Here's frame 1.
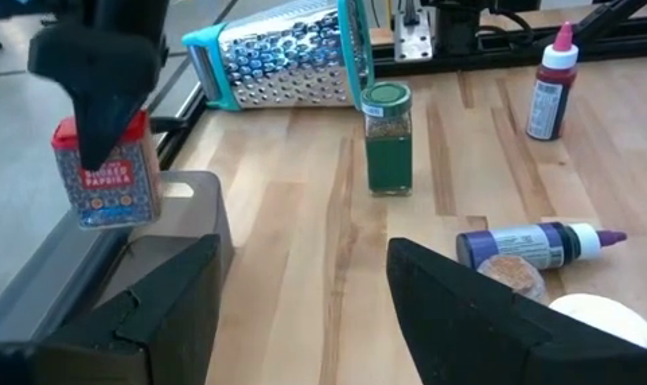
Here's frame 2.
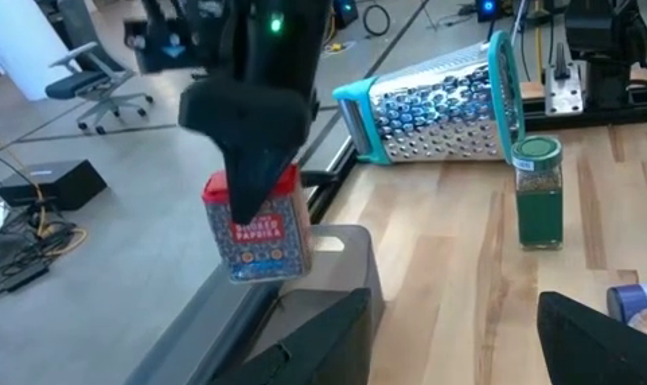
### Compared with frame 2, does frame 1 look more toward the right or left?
right

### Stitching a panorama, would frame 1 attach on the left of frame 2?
no

